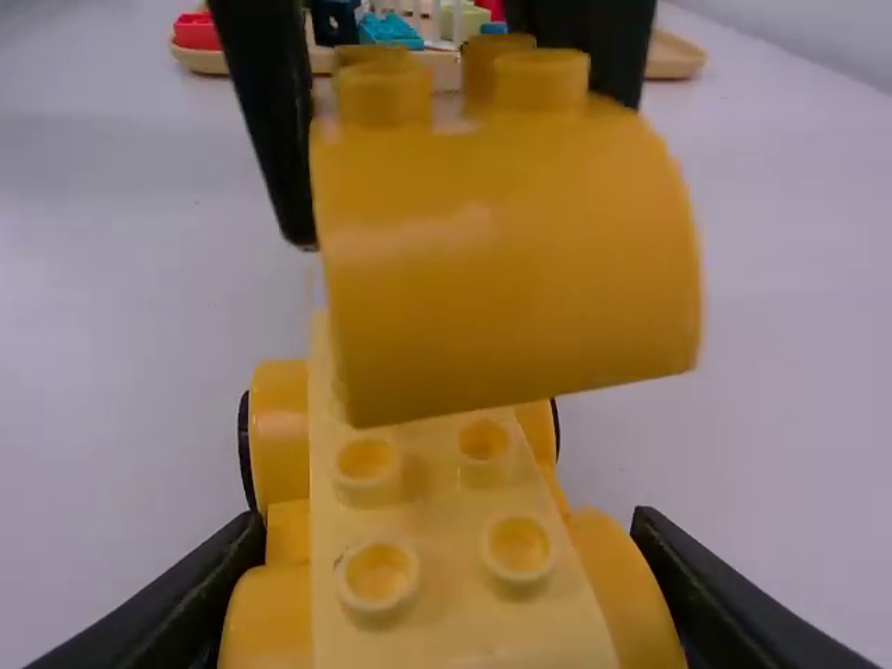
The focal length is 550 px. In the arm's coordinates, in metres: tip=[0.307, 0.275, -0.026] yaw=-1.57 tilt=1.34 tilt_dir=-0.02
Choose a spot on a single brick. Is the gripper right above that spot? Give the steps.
Single brick: pixel (503, 264)
Where the gripper would land: (451, 541)
Offset right in the picture ≈ 0.001 m
Offset up in the picture ≈ -0.010 m, ignoring height (the point only appears above the landing spot because of the viewpoint)
Picture right, in the arm's axes = (cos(yaw), sin(yaw)) = (cos(-1.57), sin(-1.57)) = (0.001, -1.000)
Picture up, in the arm's axes = (-sin(yaw), cos(yaw)) = (1.000, 0.001)
Move = offset right × picture right + offset up × picture up = 0.001 × (0.001, -1.000) + (-0.010) × (1.000, 0.001) = (-0.010, -0.001) m
Target = tip + move = (0.307, 0.275) + (-0.010, -0.001) = (0.297, 0.274) m
Length of the move = √((-0.010)² + (-0.001)²) = 0.010 m
Lined up (within 0.02 m)? 0.010 < 0.02, so yes
